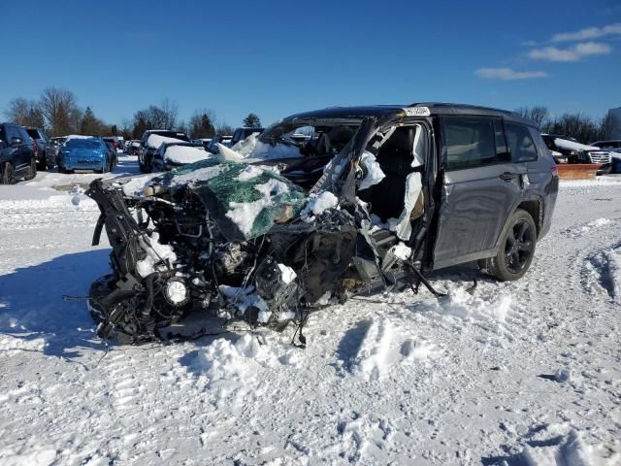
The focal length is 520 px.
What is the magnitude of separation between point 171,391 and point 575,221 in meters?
8.90

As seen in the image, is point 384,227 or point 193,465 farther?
point 384,227

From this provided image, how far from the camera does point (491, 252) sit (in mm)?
5559

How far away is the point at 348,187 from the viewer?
4238 millimetres

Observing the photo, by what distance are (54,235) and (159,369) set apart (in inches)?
216

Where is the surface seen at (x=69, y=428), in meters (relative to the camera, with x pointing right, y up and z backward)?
(-1.38, -1.12, -2.99)

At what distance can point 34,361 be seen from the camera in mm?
3859

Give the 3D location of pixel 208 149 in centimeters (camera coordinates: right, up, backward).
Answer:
(-331, 272, -1689)

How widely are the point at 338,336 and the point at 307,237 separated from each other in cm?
92

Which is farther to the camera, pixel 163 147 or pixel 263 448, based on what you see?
pixel 163 147

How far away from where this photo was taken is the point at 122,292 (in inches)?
151

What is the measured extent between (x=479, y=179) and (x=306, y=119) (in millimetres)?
1962

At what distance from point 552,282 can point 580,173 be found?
15.5 metres

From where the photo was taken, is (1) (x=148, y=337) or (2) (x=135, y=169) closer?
(1) (x=148, y=337)

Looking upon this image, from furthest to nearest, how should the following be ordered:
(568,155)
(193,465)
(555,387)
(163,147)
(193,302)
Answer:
(568,155) → (163,147) → (193,302) → (555,387) → (193,465)

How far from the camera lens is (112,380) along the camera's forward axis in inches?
140

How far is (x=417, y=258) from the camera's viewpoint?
4.85 m

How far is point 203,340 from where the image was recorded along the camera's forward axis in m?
4.18

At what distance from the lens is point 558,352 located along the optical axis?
4008 mm

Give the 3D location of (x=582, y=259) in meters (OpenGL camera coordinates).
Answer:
(3.59, -0.35, -6.87)

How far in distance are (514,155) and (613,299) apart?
182cm

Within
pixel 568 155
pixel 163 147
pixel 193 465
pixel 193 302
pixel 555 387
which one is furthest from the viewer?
pixel 568 155

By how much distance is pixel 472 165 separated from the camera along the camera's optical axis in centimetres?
524
